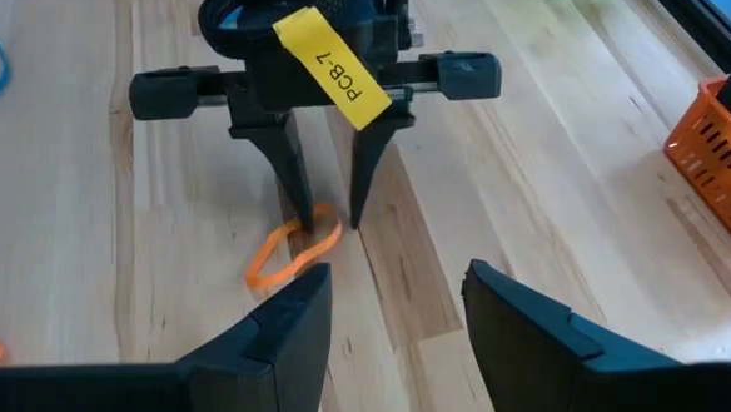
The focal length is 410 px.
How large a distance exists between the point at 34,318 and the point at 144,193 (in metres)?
0.087

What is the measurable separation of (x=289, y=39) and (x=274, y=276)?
13.9cm

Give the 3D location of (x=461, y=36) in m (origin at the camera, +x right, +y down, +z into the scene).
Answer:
(0.083, -0.147, 0.354)

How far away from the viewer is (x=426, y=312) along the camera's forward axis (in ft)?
0.771

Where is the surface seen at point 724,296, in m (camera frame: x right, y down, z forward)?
(0.230, 0.058, 0.258)

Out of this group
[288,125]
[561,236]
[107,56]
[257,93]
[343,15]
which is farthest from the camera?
[107,56]

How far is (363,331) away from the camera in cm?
22.6

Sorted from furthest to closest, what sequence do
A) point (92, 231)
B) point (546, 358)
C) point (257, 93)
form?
1. point (92, 231)
2. point (257, 93)
3. point (546, 358)

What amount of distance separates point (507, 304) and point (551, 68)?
327 mm

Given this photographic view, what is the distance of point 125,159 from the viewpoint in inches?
10.38

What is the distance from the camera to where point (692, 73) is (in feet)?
1.180

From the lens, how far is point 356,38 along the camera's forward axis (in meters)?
0.148

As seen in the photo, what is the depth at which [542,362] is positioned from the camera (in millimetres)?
67

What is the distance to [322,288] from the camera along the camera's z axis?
85mm

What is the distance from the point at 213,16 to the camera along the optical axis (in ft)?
0.541

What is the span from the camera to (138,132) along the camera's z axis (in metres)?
0.275

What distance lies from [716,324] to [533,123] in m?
0.175

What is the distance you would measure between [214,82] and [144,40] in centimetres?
16.5

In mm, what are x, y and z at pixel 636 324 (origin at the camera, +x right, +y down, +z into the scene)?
(164, 72, 243)

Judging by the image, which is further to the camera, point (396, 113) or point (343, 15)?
point (396, 113)

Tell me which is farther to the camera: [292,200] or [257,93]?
[292,200]

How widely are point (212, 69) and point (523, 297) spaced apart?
0.619 feet

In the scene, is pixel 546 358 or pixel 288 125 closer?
pixel 546 358
